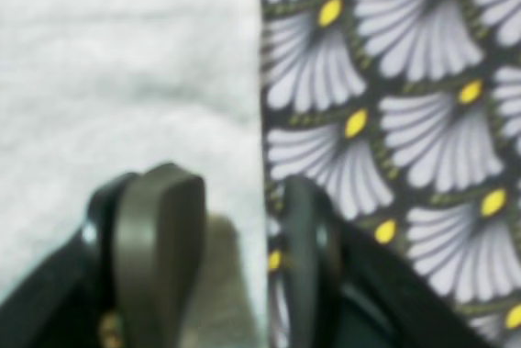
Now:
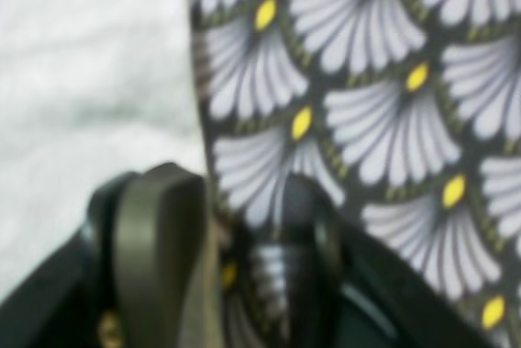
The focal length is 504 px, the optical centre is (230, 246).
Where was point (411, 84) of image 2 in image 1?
[464, 98]
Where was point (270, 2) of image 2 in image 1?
[335, 0]
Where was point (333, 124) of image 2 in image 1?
[386, 127]
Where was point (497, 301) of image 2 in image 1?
out of view
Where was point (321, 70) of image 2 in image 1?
[380, 74]
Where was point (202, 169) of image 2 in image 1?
[256, 157]
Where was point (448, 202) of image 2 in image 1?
[486, 212]
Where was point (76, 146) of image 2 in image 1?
[130, 120]
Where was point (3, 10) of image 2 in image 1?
out of view
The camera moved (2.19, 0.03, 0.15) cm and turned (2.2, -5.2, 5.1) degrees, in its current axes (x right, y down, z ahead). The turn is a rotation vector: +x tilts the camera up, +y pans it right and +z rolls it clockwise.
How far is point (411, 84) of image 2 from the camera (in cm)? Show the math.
In image 1: (464, 98)
Lens distortion: small
Corrected for the turn = (464, 98) rotated by (-2.2, 5.2, -5.1) degrees = (505, 90)
Disparity in x = 505 − 411 = 94 px
Pixels from centre = 505 − 230 = 275 px
Depth = (focal length × move right − pixels from centre × move ahead) / disparity = (504 × 2.19 − 275 × 0.15) / 94 = (1103.76 − 41.25) / 94 = 1062.51 / 94 = 11.3 cm
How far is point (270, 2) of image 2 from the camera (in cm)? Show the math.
In image 1: (335, 0)
Lens distortion: small
Corrected for the turn = (335, 0) rotated by (-2.2, 5.2, -5.1) degrees = (360, 8)
Disparity in x = 360 − 270 = 90 px
Pixels from centre = 360 − 230 = 130 px
Depth = (focal length × move right − pixels from centre × move ahead) / disparity = (504 × 2.19 − 130 × 0.15) / 90 = (1103.76 − 19.5) / 90 = 1084.26 / 90 = 12.0 cm
